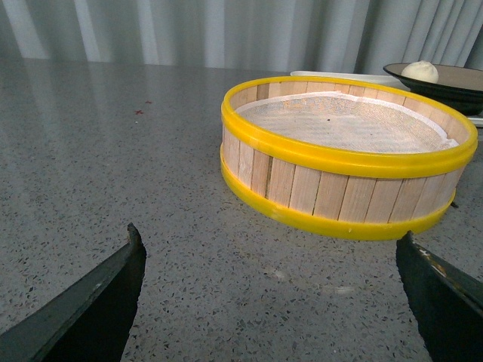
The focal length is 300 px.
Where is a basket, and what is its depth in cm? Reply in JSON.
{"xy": [347, 158], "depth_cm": 18.5}
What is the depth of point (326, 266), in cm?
19.3
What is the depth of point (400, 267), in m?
0.098
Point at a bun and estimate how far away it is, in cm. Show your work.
Location: (420, 72)
Endpoints: (406, 67), (438, 74)
Size in pixels = √((438 - 406)² + (74 - 67)²) = 33 px
Actual size ≈ 5.0 cm
Distance from the camera = focal length × actual size / size in pixels = 300 × 5.0 / 33 = 45.5 cm
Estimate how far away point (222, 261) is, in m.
0.192
